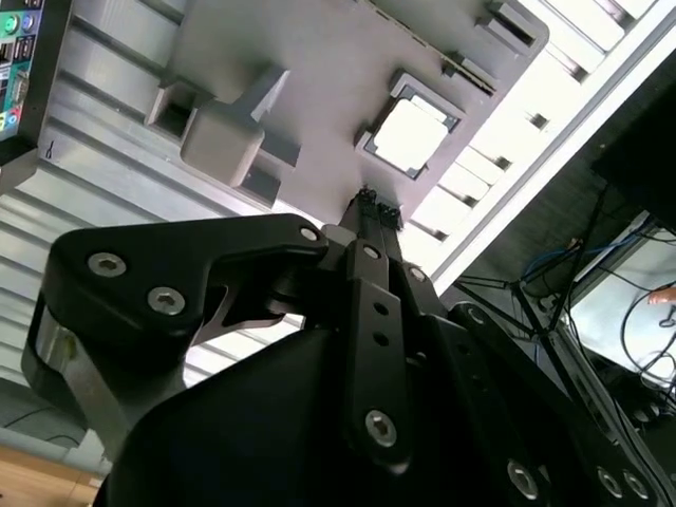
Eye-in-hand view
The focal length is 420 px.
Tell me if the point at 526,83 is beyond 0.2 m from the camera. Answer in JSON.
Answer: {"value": true}
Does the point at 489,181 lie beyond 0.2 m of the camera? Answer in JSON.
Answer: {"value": true}
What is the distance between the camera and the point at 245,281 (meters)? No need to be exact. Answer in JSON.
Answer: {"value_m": 0.10}
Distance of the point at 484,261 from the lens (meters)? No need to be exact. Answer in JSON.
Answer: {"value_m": 1.39}
